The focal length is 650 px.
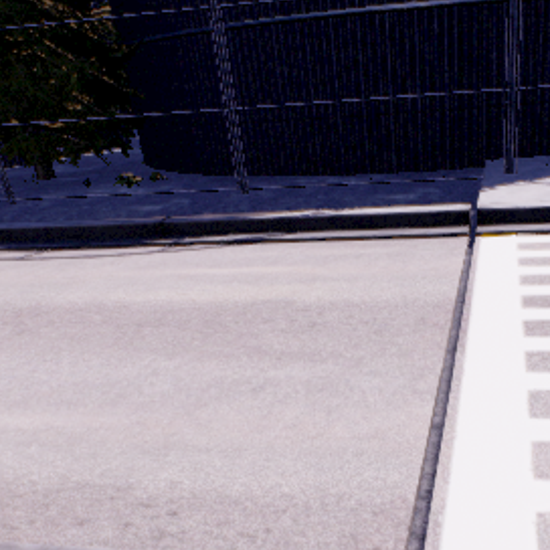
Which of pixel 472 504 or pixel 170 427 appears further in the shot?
pixel 170 427

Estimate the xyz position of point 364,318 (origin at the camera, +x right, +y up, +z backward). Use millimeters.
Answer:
(852, -433, -5996)

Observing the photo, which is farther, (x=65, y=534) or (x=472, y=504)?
(x=65, y=534)

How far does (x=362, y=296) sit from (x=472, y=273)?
130cm

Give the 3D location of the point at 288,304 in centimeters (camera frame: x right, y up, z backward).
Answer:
(16, -35, -669)

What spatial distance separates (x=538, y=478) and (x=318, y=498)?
1200 mm

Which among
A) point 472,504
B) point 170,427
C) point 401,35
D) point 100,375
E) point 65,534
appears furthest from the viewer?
point 401,35

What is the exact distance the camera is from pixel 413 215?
29.9 ft

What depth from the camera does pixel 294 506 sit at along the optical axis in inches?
129

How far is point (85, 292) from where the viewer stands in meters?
8.04

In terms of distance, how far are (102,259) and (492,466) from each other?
726cm

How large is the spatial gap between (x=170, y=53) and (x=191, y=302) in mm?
10852

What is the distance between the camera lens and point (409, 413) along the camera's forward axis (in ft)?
13.4

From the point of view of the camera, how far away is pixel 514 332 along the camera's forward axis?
5.20m

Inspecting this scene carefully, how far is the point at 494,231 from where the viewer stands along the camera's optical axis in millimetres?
8462

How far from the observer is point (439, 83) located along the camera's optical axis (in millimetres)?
13433

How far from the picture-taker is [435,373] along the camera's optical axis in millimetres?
4642

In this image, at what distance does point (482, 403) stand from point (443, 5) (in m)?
10.8

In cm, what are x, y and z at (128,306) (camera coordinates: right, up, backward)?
(-150, -41, -728)

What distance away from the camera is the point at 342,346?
17.7ft

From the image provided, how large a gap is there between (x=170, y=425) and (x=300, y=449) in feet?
3.33

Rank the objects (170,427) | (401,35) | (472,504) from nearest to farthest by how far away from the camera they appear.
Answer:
(472,504), (170,427), (401,35)

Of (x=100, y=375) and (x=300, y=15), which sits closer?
(x=100, y=375)
